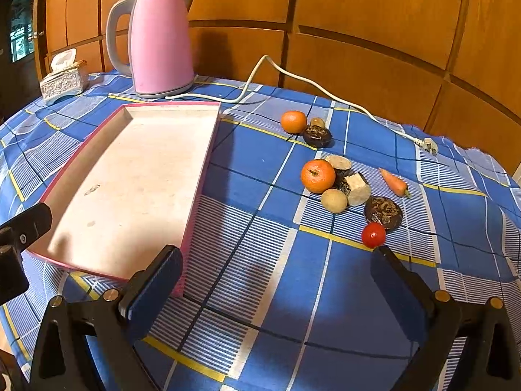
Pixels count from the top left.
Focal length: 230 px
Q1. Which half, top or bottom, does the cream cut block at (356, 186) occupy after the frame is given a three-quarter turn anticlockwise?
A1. Bottom.

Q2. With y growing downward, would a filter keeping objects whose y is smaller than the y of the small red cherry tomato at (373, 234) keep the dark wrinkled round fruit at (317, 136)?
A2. Yes.

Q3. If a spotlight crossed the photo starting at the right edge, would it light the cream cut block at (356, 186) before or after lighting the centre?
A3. Before.

